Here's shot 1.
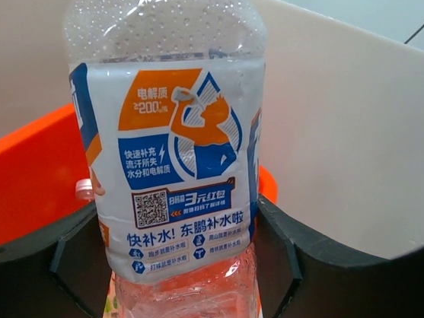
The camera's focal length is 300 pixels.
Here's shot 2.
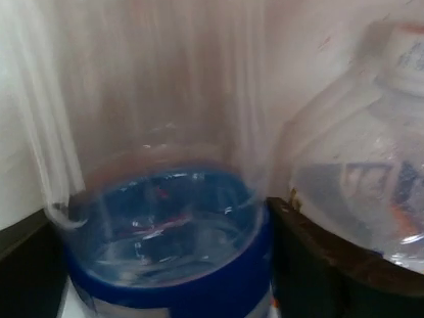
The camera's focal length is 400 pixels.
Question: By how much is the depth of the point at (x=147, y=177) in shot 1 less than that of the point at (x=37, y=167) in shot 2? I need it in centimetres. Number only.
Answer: 4.2

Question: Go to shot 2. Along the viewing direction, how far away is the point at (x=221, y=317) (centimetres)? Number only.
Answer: 10.8

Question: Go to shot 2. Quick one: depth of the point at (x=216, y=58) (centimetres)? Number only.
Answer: 13.9

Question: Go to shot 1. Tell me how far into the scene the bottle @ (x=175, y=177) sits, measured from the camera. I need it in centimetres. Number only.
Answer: 9.8

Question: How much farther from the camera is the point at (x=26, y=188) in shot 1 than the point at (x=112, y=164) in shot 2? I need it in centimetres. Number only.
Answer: 19.5

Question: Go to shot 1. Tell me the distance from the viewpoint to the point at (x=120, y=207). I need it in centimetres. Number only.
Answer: 9.6

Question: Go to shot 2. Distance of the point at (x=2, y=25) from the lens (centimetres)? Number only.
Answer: 11.5

